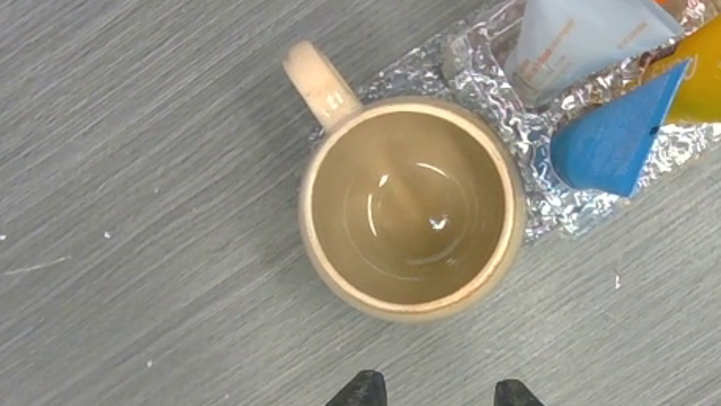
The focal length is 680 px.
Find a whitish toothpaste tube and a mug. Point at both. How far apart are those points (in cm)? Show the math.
Whitish toothpaste tube: pixel (593, 21), depth ~ 20.9 cm
Mug: pixel (413, 201), depth ~ 35.3 cm
Difference in the image plane ~ 7.2 cm
Depth difference = 35.3 - 20.9 = 14.4 cm
Distance = sqrt(difference in the image plane**2 + depth difference**2) = sqrt(7.2**2 + 14.4**2) = 16.1 cm
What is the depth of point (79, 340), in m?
0.370
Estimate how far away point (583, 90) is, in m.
0.275
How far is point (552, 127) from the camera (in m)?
0.280
